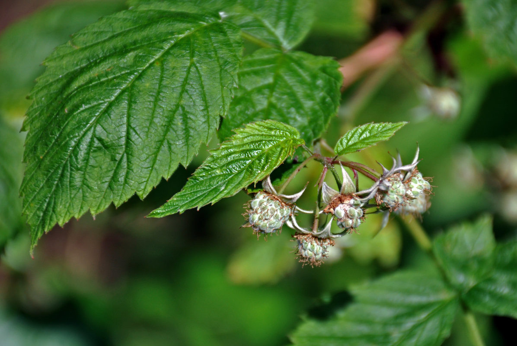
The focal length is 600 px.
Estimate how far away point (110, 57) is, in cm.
15.4
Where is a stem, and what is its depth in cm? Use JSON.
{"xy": [296, 172], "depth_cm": 13.7}
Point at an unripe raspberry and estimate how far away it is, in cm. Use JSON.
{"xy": [268, 213], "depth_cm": 13.7}
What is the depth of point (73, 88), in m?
0.152
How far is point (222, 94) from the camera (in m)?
0.150
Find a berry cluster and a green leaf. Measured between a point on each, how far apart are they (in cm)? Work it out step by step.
Berry cluster: at (340, 205), depth ≈ 13.6 cm
Green leaf: at (124, 108), depth ≈ 14.9 cm
Difference in the image plane ≈ 5.7 cm
Depth difference = 14.9 - 13.6 = 1.3 cm
Total distance = sqrt(difference in the image plane^2 + depth difference^2) = sqrt(5.7^2 + 1.3^2) = 5.8 cm
